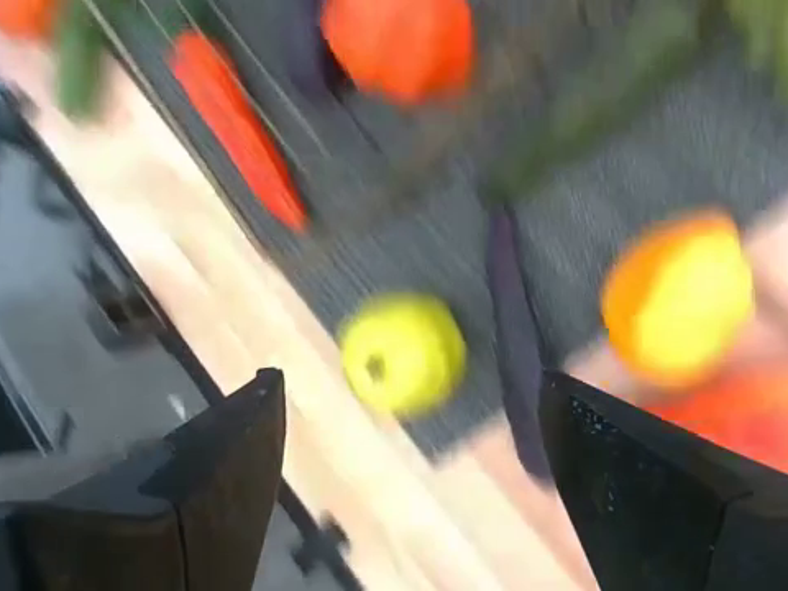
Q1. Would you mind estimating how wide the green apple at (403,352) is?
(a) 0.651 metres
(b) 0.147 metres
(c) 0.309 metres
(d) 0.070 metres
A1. (d) 0.070 metres

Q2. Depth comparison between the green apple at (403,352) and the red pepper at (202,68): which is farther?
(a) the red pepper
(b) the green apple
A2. (a) the red pepper

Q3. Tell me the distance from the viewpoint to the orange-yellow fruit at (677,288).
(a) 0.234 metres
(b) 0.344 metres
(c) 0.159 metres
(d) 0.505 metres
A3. (a) 0.234 metres

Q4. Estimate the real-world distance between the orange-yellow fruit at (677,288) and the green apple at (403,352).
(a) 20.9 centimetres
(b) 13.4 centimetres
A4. (b) 13.4 centimetres

